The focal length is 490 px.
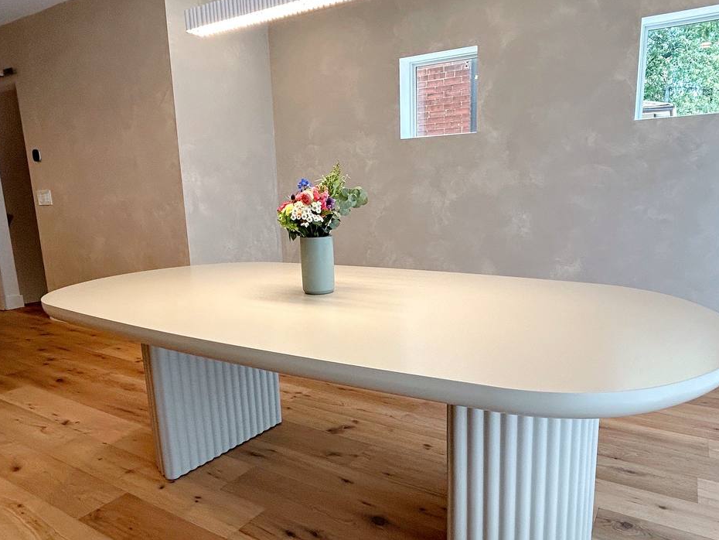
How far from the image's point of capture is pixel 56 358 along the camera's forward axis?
3.63 m

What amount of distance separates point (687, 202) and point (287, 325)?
8.06 feet

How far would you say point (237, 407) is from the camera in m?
2.21

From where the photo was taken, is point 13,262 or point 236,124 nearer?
point 236,124

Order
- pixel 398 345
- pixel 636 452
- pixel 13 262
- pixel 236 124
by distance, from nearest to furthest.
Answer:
pixel 398 345 < pixel 636 452 < pixel 236 124 < pixel 13 262

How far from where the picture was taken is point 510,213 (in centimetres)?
315

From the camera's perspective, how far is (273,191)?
4.24m

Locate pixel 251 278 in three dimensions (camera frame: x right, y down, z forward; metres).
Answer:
(-0.45, 0.04, 2.10)

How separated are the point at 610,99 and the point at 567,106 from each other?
0.76 feet

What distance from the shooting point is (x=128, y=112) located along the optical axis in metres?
3.73

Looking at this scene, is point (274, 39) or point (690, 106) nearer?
point (690, 106)

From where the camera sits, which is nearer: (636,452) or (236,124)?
(636,452)

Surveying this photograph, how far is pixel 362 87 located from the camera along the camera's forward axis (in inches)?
144

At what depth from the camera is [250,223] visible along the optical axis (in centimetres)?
407

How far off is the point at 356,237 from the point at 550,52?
1819mm

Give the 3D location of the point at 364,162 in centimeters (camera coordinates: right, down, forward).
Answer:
(5, -80, 371)

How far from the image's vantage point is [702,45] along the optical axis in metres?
2.59

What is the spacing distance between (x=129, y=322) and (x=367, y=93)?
9.03 ft

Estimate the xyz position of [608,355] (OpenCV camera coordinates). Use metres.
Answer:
(0.49, 0.17, 0.93)

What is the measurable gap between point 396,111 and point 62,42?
269 cm

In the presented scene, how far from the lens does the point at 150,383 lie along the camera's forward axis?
1945 mm

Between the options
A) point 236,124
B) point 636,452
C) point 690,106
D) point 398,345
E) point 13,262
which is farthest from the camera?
point 13,262

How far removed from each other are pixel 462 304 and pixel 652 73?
2200mm
